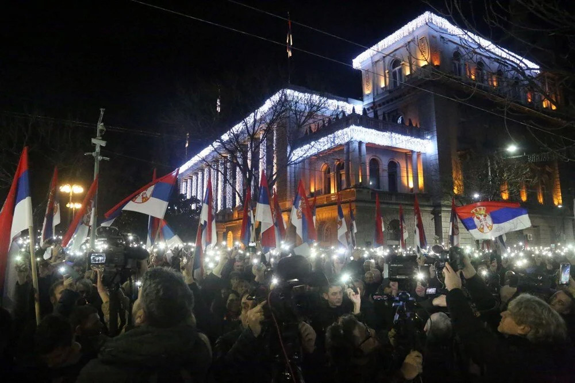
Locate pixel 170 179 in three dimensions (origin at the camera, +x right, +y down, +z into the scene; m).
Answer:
(-2.53, -0.27, 8.76)

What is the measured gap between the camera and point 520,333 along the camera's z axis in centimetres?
288

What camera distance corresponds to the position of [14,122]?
62.6 ft

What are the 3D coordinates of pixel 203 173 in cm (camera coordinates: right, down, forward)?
(-1196, -257, 5750)

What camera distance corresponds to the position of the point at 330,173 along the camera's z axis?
33.4 m

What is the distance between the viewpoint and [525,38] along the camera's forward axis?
6.32 meters

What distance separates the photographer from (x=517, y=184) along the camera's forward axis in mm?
32812

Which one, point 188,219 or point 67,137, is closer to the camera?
point 67,137

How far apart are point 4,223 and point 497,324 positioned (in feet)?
16.7

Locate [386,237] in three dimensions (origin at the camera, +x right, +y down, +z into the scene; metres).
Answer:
(7.23, 3.33, 29.53)

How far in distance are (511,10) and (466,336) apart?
5.28 meters

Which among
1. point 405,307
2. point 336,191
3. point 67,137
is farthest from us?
point 336,191

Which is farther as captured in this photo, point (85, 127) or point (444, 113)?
point (444, 113)

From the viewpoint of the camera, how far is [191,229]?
34656 millimetres

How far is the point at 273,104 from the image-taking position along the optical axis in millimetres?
25375

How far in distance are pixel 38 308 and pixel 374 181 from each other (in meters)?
29.5

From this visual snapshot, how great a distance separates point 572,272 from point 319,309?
21.1ft

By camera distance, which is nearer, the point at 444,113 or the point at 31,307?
the point at 31,307

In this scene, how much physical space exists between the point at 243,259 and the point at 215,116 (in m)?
14.2

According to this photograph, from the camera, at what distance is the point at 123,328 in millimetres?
4012

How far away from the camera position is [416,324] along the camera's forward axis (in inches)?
152

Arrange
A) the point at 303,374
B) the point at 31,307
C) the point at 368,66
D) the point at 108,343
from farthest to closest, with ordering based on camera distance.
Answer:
the point at 368,66 > the point at 31,307 > the point at 303,374 > the point at 108,343

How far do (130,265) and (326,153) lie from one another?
27.1m
